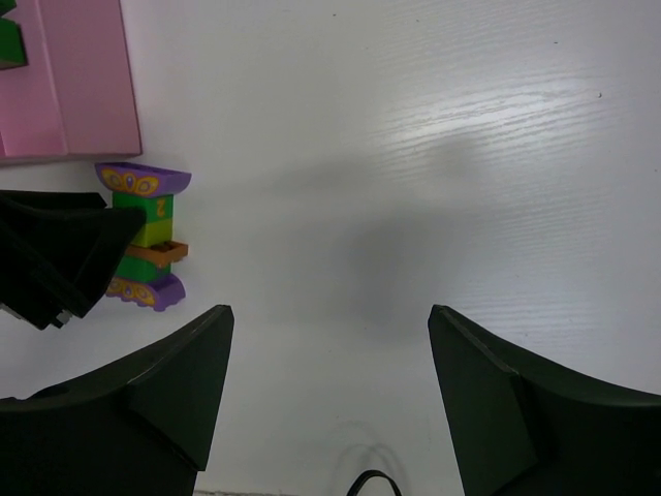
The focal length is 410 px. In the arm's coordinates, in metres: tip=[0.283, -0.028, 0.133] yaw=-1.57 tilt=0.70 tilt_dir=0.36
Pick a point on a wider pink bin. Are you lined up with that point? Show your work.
Wider pink bin: at (67, 103)
Spot straight below the gripper: (393, 241)
Error right in the image: about -0.200 m
Error up in the image: about 0.093 m
Image right, in the arm's axes = (cos(yaw), sin(yaw)) = (cos(-1.57), sin(-1.57)) = (0.001, -1.000)
Image up, in the arm's axes = (-sin(yaw), cos(yaw)) = (1.000, 0.001)
Move = error right * image right + error up * image up = -0.200 * (0.001, -1.000) + 0.093 * (1.000, 0.001) = (0.093, 0.200) m
Target = tip + move = (0.283, -0.028) + (0.093, 0.200) = (0.376, 0.172) m
Length of the move = sqrt(0.093^2 + 0.200^2) = 0.221 m
Lined up (within 0.02 m)? 0.221 >= 0.02, so no
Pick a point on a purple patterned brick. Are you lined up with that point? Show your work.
Purple patterned brick: at (138, 180)
Spot straight below the gripper: (393, 241)
Error right in the image: about -0.182 m
Error up in the image: about 0.044 m
Image right, in the arm's axes = (cos(yaw), sin(yaw)) = (cos(-1.57), sin(-1.57)) = (0.001, -1.000)
Image up, in the arm's axes = (-sin(yaw), cos(yaw)) = (1.000, 0.001)
Move = error right * image right + error up * image up = -0.182 * (0.001, -1.000) + 0.044 * (1.000, 0.001) = (0.044, 0.182) m
Target = tip + move = (0.283, -0.028) + (0.044, 0.182) = (0.327, 0.154) m
Length of the move = sqrt(0.044^2 + 0.182^2) = 0.187 m
Lined up (within 0.02 m)? 0.187 >= 0.02, so no
